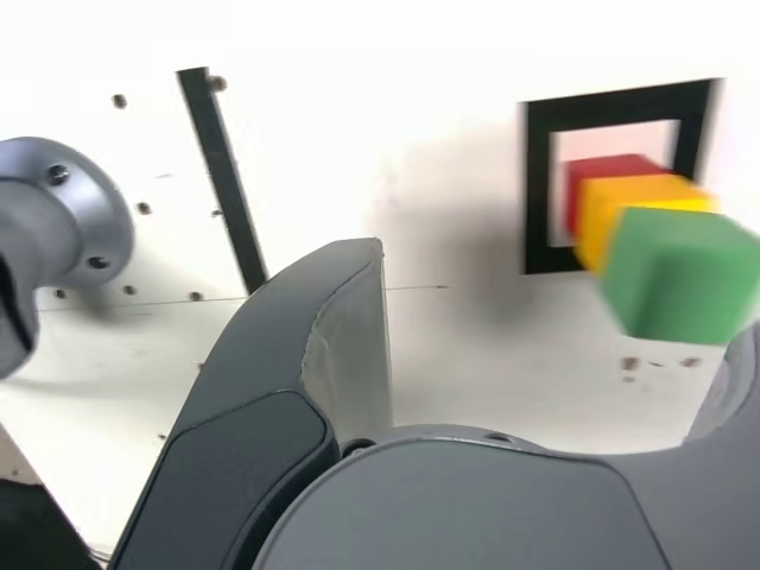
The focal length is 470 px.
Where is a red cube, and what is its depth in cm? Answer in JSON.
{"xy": [621, 165], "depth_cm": 24.2}
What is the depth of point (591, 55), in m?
0.236
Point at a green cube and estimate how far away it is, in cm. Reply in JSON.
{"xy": [682, 273], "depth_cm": 15.9}
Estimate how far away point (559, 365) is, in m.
0.330
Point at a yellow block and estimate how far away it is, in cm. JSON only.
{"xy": [606, 196], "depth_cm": 20.6}
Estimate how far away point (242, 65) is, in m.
0.256
